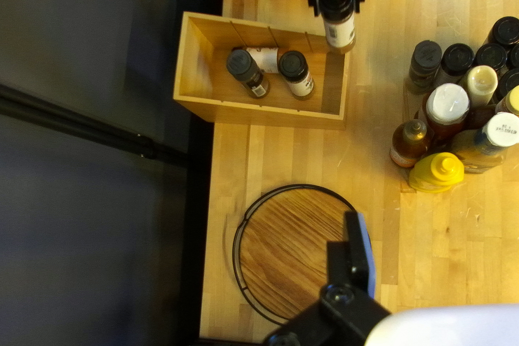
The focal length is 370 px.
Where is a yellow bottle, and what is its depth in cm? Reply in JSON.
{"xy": [437, 171], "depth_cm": 51.7}
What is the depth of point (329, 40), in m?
0.552
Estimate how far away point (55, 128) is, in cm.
55.8
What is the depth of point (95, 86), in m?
0.642
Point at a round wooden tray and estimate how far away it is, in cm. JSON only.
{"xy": [293, 221], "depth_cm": 65.4}
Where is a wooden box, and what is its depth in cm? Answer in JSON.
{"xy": [248, 33], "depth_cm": 64.0}
